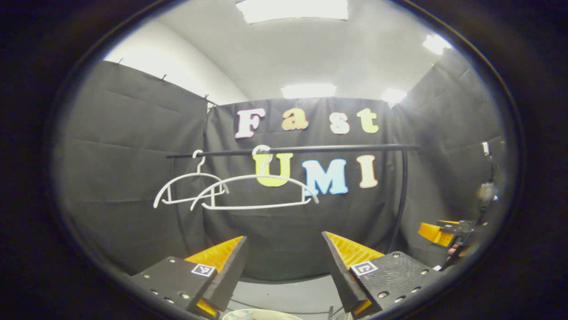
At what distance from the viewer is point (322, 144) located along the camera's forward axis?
1208 millimetres

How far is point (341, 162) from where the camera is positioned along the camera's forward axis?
44.75 inches

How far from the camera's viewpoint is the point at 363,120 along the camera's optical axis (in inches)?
46.85

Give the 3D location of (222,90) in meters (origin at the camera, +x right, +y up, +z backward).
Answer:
(-1.122, 1.470, -2.283)

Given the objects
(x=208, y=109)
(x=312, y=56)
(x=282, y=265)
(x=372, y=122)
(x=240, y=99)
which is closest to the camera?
(x=282, y=265)

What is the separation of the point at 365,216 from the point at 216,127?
1.705m

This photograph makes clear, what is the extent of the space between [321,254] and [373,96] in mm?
4106

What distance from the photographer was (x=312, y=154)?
3.931 ft

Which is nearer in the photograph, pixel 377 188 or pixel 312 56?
pixel 377 188

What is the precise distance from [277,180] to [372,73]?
3.082 meters

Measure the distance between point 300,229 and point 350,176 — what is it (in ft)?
2.081

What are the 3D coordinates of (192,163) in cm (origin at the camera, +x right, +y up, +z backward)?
(-83.5, -4.0, -116.9)

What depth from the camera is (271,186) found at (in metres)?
1.191

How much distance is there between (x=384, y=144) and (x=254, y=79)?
2901 millimetres

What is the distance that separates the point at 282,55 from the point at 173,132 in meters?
2.269

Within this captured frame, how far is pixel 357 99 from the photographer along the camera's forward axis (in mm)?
1239

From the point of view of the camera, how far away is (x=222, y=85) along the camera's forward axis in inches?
89.75

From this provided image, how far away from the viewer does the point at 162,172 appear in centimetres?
84.1

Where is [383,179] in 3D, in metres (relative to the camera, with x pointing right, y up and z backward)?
(0.875, -0.189, -1.067)

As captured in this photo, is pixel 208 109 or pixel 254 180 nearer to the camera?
pixel 254 180

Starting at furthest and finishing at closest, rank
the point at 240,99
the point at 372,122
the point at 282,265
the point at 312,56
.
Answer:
the point at 240,99 > the point at 312,56 > the point at 372,122 > the point at 282,265

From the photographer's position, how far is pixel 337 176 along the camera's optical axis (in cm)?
112.1

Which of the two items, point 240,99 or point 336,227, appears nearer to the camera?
point 336,227
